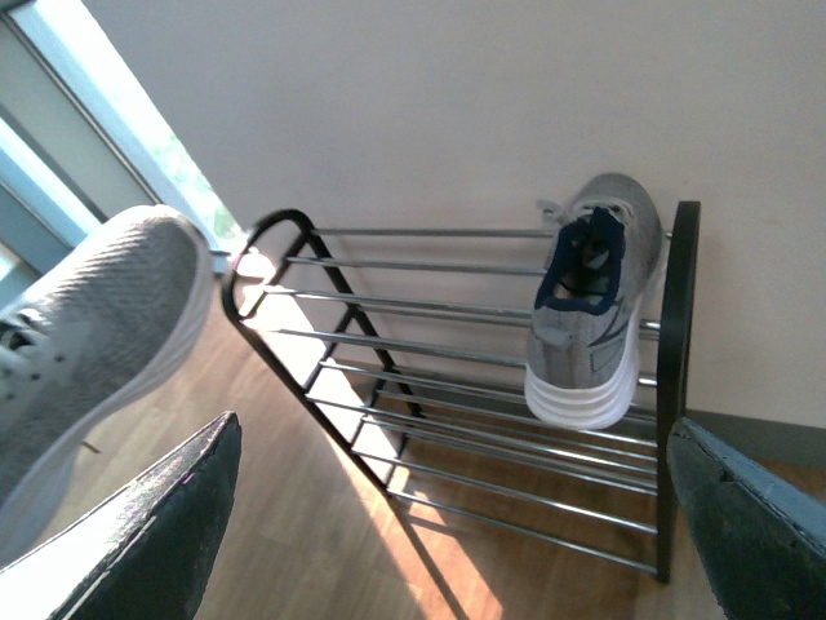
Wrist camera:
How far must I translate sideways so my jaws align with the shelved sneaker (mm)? right by 108
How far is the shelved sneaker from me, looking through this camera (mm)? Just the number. 337
